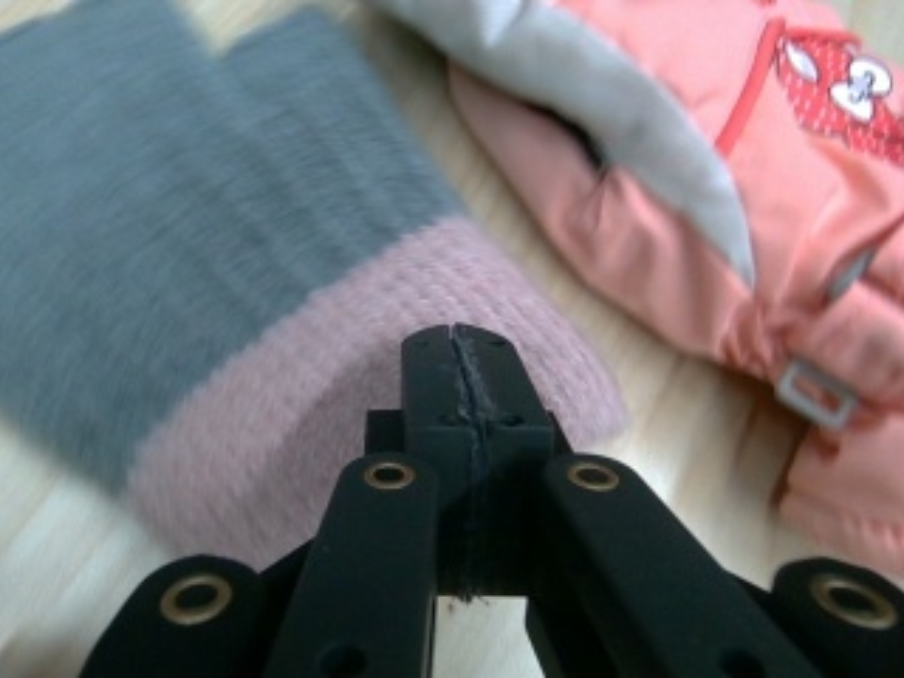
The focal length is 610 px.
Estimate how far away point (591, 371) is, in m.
0.120
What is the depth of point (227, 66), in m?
0.152
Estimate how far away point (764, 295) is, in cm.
11.0
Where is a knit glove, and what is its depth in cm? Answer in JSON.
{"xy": [145, 218], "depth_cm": 12.6}
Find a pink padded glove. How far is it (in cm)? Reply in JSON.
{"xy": [778, 218], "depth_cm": 10.7}
